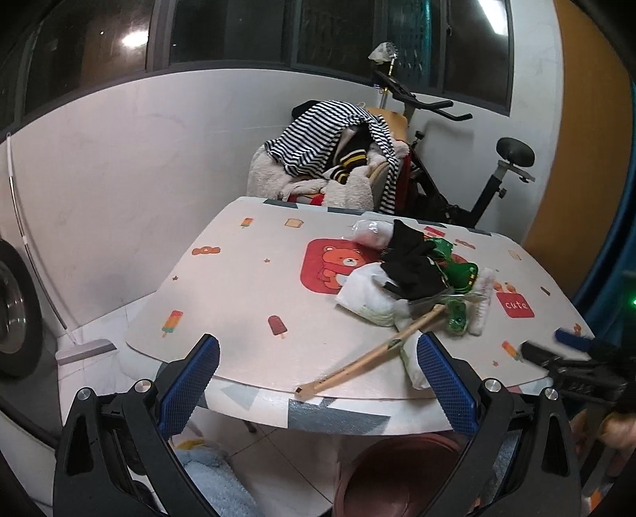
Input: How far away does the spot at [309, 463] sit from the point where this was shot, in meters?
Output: It's 0.541 m away.
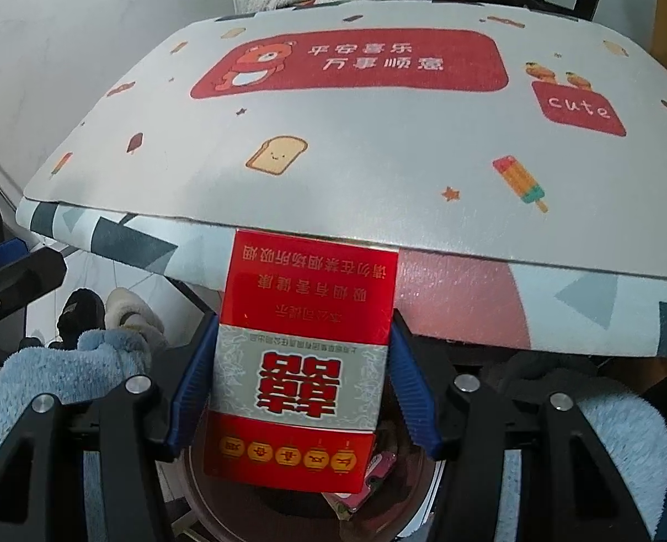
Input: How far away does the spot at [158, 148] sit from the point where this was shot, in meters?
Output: It's 0.309 m away.
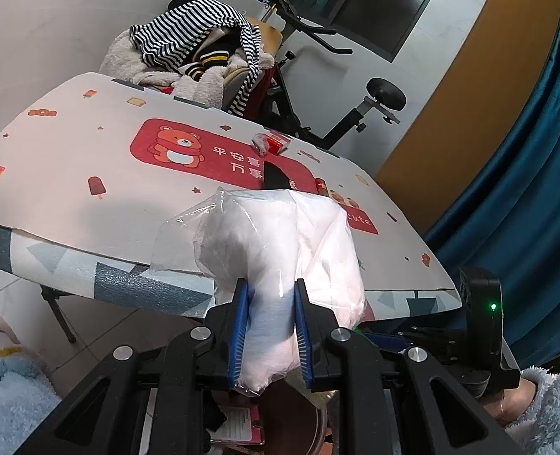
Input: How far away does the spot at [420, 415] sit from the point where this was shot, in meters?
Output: It's 0.045 m away.
